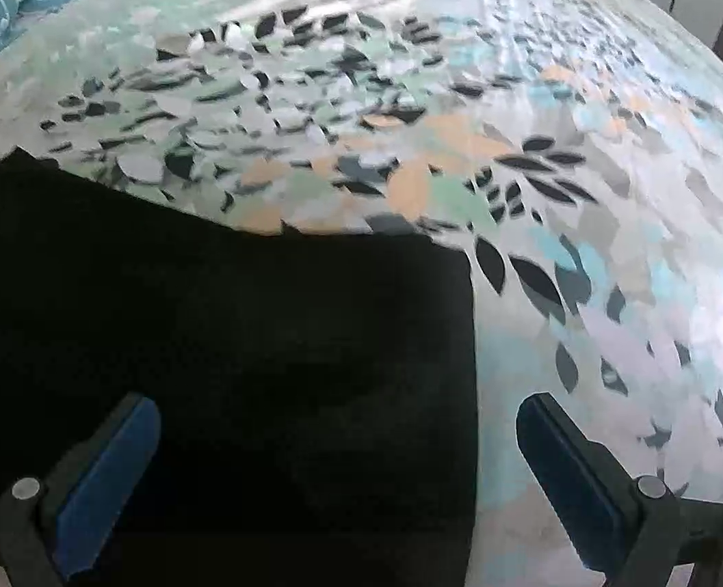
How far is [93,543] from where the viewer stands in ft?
0.197

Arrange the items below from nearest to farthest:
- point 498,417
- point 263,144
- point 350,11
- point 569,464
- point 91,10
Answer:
point 569,464, point 498,417, point 263,144, point 350,11, point 91,10

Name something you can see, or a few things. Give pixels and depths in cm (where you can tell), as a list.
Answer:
- leaf-print sheet [570,188]: 25.8 cm
- black pants [166,346]

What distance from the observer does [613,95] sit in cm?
35.1

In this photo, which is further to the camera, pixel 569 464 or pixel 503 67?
pixel 503 67

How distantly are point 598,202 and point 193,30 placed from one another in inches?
18.54

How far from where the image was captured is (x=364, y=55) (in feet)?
1.179

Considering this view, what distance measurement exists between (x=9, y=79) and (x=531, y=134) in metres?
0.641

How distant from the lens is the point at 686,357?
0.597ft

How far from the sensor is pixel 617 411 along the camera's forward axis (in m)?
0.165

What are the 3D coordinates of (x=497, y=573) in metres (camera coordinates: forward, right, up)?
(0.127, 0.053, -0.106)

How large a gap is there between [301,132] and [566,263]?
197 millimetres

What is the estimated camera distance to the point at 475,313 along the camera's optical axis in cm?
19.8

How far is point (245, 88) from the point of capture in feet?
1.070

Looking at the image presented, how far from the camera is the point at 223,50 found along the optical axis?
376 mm

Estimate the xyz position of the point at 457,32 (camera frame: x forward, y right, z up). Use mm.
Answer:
(399, 114, 291)

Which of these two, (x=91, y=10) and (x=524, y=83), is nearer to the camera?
(x=524, y=83)

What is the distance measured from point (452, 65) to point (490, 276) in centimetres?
25.3
